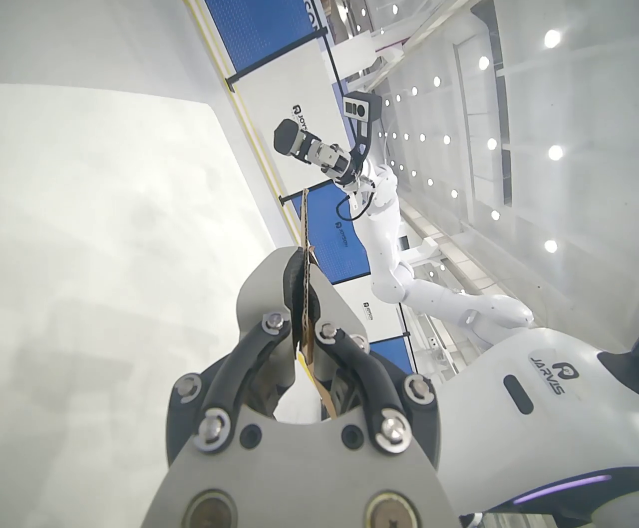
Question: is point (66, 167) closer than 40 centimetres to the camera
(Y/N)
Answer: Y

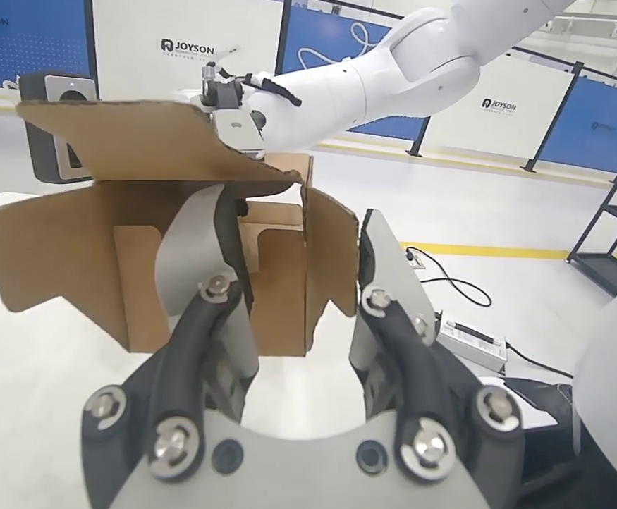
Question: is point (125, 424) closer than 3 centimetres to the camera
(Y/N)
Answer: N

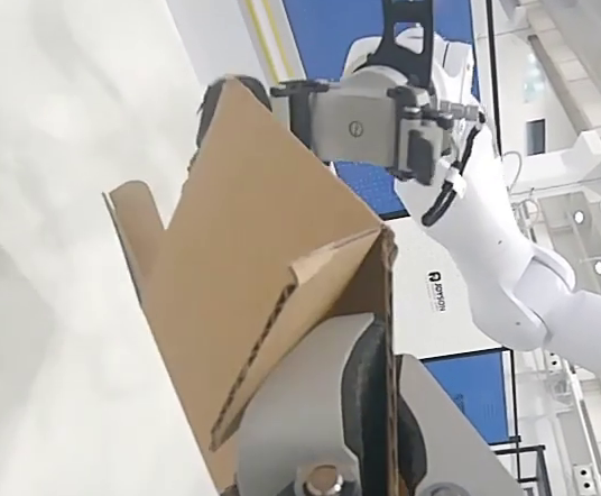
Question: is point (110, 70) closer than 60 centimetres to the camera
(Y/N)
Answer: Y

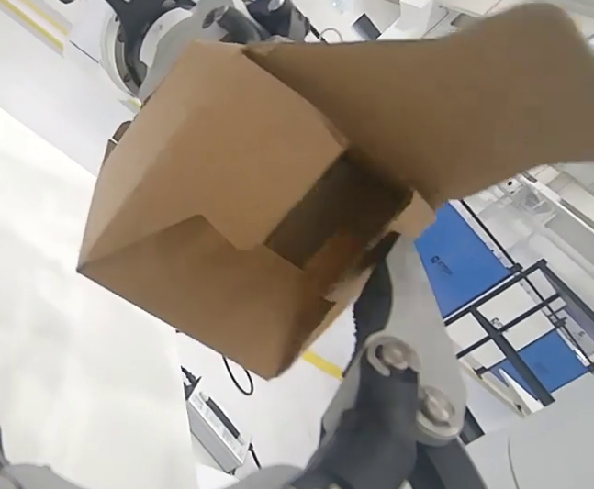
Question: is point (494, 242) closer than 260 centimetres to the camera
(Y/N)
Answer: N

